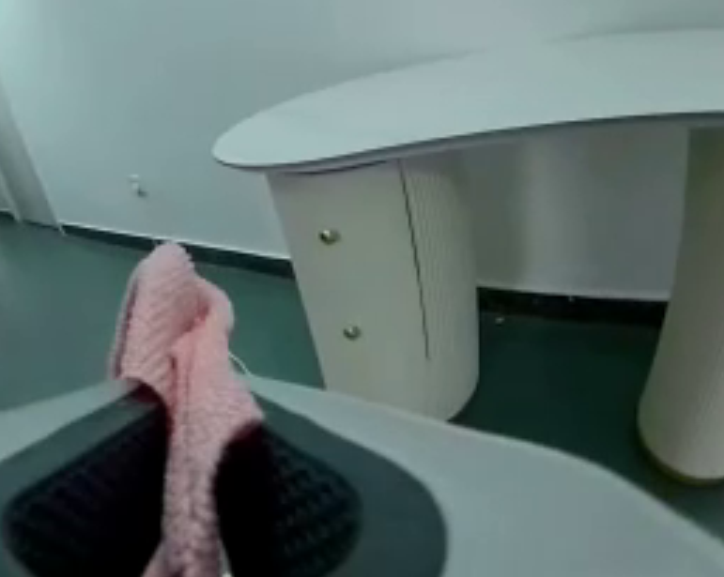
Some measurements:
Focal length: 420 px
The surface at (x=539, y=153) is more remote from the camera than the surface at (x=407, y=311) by 8.0 inches.
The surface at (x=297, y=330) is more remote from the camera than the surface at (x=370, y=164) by 31.9 inches.
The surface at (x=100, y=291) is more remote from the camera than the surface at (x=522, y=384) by 26.1 inches.
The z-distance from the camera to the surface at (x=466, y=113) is 24.8 inches.
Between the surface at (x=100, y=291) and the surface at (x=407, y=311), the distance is 66.2 inches.
